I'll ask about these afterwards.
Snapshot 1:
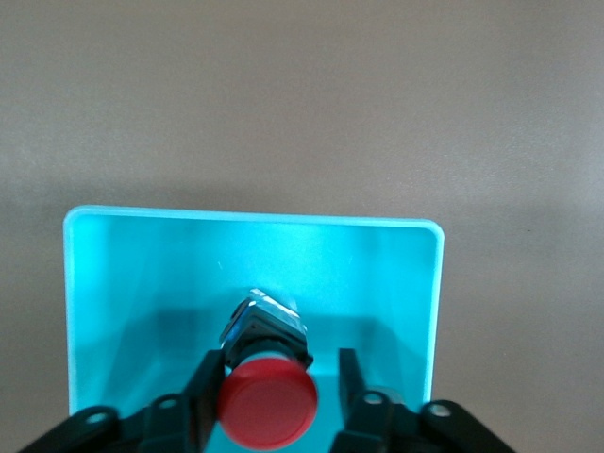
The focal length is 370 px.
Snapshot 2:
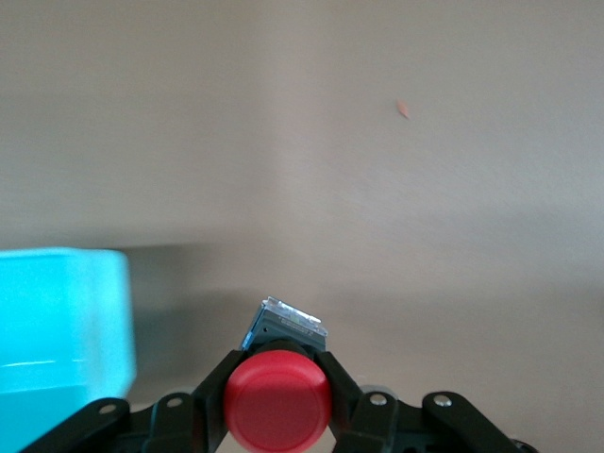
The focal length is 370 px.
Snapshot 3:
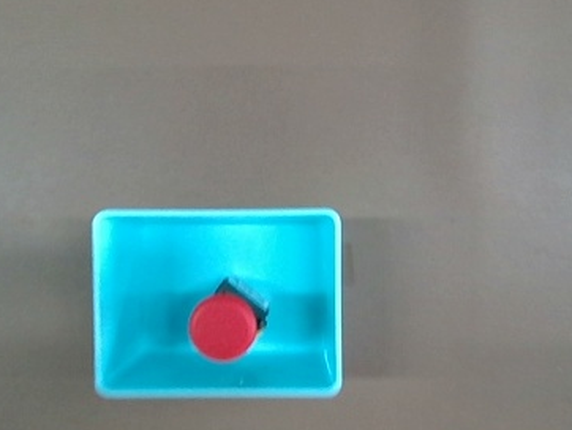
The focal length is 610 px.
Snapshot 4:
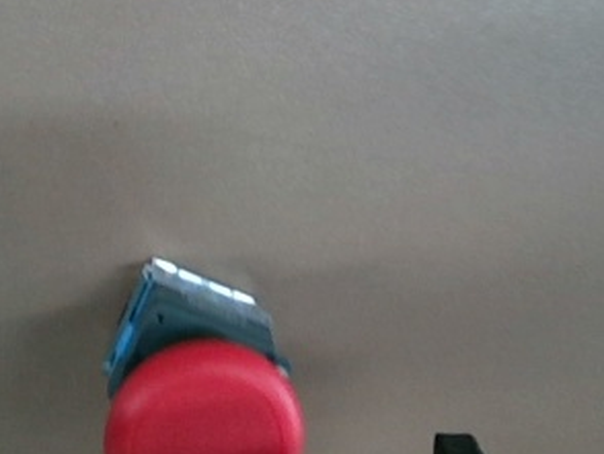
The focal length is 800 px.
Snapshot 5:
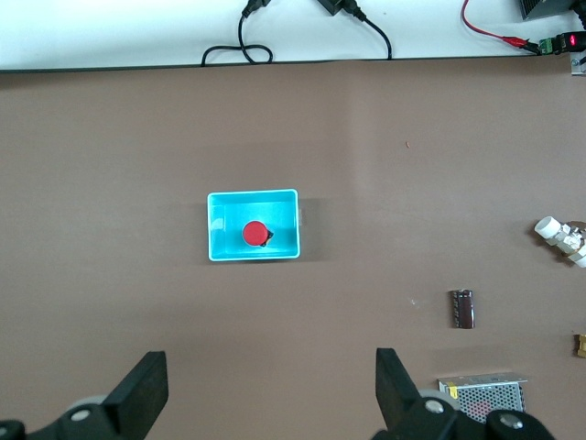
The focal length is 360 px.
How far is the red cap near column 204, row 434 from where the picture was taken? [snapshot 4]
about 15.9 centimetres
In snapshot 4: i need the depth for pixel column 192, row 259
about 22.3 centimetres
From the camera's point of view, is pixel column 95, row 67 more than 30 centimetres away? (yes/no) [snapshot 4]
no
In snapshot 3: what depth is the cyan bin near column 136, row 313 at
about 41.6 centimetres
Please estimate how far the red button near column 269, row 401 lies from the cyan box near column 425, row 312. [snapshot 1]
about 7.1 centimetres
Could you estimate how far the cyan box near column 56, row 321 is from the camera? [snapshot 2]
about 24.4 centimetres
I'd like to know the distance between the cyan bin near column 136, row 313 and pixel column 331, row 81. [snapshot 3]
about 20.6 centimetres
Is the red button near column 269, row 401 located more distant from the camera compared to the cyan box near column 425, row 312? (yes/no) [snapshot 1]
no
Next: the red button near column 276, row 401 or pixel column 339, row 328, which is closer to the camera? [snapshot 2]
the red button near column 276, row 401
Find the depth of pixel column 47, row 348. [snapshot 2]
about 24.4 centimetres
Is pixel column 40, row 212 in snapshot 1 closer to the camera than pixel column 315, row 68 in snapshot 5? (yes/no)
yes
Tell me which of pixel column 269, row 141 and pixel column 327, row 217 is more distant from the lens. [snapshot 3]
pixel column 269, row 141
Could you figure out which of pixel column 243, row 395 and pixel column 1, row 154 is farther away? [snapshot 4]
pixel column 1, row 154
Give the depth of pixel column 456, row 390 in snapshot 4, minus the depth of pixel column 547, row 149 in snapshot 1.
4.1 centimetres
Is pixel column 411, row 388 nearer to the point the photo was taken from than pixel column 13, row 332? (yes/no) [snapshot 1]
yes
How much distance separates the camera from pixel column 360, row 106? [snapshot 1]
about 20.0 centimetres
